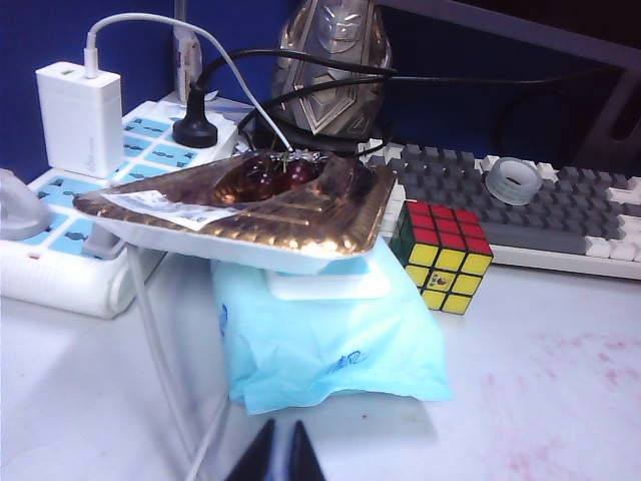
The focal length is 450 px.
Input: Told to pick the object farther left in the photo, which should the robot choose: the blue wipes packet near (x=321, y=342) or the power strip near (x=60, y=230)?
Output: the power strip
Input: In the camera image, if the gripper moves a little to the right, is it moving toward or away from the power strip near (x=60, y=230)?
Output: away from
